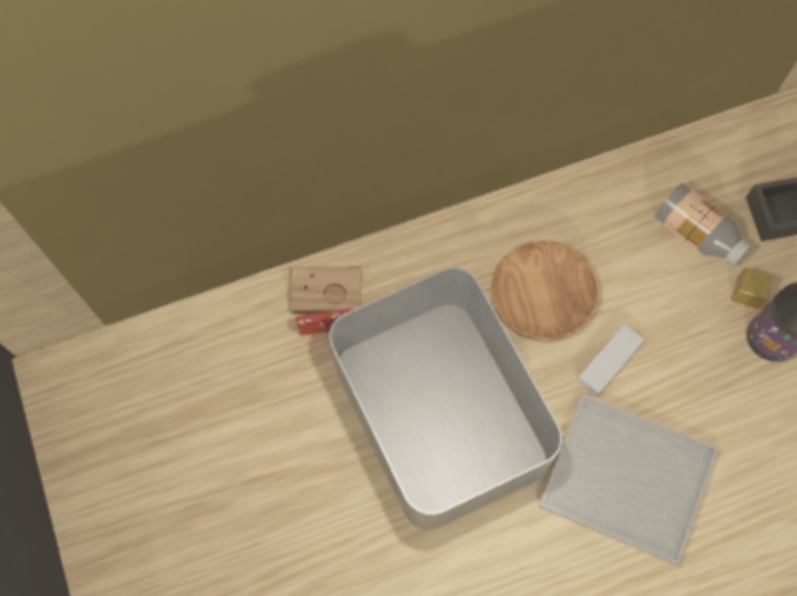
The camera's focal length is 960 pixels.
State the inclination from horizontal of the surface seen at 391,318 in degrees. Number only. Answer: 89
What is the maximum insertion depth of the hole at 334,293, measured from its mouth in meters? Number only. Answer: 0.012
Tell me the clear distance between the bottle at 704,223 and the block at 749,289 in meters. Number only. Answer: 0.012
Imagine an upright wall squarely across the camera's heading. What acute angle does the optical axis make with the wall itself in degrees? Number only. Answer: 22
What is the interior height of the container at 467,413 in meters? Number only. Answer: 0.111
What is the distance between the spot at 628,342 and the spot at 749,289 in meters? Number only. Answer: 0.155
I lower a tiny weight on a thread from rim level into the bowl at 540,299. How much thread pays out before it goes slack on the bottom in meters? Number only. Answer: 0.030
